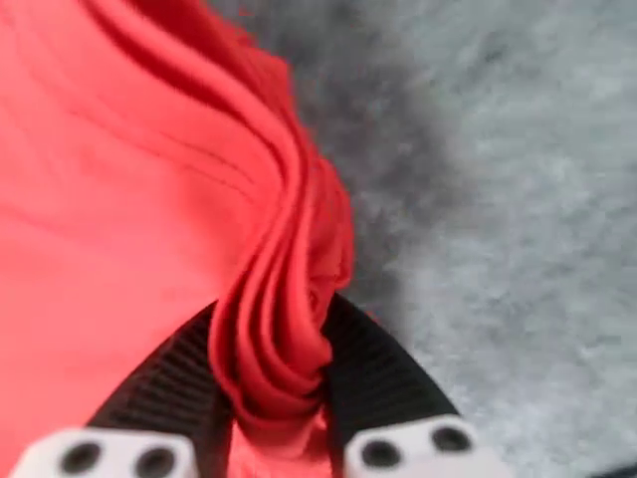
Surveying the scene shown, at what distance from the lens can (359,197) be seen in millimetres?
113

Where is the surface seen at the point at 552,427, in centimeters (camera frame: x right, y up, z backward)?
(7.0, -5.6, -13.1)

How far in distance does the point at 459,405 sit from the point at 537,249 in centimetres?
5.3

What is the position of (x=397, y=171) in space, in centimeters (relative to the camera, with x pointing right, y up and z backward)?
(2.1, 1.5, -10.9)

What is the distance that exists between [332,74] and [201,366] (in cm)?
7.1

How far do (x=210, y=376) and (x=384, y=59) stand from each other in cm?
7.8

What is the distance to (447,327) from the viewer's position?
12.4cm

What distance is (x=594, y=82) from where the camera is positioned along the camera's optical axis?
0.095 metres

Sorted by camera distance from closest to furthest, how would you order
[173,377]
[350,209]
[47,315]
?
[173,377]
[350,209]
[47,315]

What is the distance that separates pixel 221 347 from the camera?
0.328ft

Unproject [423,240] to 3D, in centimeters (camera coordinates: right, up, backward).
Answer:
(2.8, -0.2, -11.5)

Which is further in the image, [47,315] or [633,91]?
[47,315]

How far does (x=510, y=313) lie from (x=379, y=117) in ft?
0.203

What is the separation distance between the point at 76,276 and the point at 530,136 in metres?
0.129

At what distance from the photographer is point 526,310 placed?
0.389 ft

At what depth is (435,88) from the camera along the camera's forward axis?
0.100 meters

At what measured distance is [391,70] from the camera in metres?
0.100

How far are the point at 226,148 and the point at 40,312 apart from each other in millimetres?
84

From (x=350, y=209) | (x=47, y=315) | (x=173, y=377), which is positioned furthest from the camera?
(x=47, y=315)

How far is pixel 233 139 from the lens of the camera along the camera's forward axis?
10.7 centimetres

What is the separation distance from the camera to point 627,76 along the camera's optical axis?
9.4cm

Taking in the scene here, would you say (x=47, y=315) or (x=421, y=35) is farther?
(x=47, y=315)

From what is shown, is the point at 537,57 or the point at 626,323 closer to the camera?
the point at 537,57
